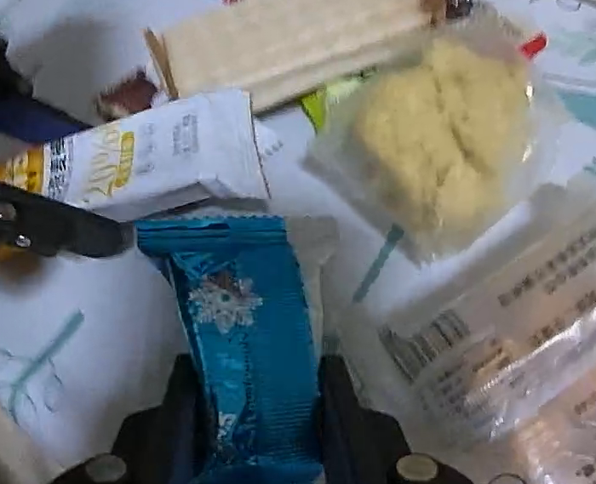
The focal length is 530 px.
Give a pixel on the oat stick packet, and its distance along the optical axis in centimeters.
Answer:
(162, 157), 17.1 centimeters

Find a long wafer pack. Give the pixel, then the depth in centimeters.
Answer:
(299, 34), 20.0 centimeters

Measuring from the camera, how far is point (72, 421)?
0.162m

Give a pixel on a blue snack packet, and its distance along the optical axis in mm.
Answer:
(247,328), 115 mm

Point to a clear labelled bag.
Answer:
(563, 328)

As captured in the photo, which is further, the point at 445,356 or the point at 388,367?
the point at 388,367

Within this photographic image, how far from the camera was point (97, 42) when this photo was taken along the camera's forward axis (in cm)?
26.7

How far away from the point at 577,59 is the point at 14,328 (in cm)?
28.6

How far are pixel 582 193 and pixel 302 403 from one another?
0.479ft

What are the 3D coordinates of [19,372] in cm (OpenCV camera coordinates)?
(-10.4, 5.0, 17.2)

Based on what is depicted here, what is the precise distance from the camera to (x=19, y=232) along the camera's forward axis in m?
0.146

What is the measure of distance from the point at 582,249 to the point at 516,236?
52mm

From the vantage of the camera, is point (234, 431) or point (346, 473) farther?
point (234, 431)

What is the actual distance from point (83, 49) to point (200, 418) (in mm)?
239

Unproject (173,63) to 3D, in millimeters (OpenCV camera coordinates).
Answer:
(-51, -75, 205)

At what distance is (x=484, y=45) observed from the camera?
182 millimetres

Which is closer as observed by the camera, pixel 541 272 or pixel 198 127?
pixel 541 272

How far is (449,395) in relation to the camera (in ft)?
0.416

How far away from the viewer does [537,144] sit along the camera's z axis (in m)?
0.191

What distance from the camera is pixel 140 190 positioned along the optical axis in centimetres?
16.8

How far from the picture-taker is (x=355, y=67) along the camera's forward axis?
0.198m
